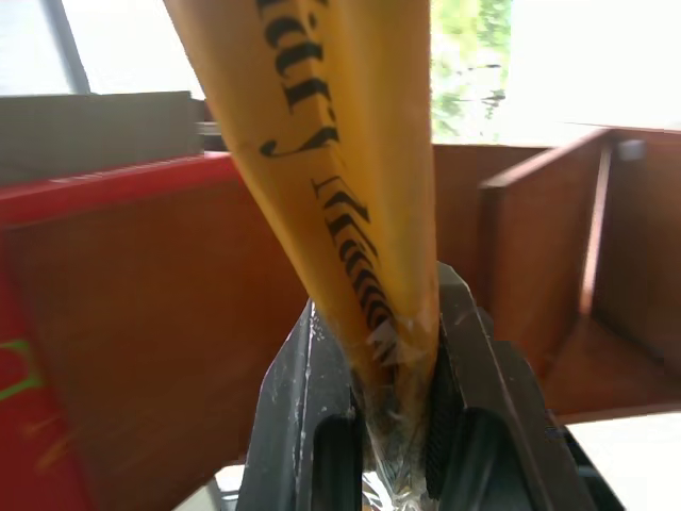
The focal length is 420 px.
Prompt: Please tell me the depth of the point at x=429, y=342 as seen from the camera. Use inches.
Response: Roughly 2.4 in from the viewpoint.

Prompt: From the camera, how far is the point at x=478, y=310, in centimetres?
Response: 7.3 cm, roughly.

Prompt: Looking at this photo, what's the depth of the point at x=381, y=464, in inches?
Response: Depth: 2.8 in.

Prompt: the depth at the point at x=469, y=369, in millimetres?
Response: About 62 mm.

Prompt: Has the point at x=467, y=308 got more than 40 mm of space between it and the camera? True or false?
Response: True

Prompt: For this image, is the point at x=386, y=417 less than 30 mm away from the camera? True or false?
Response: False

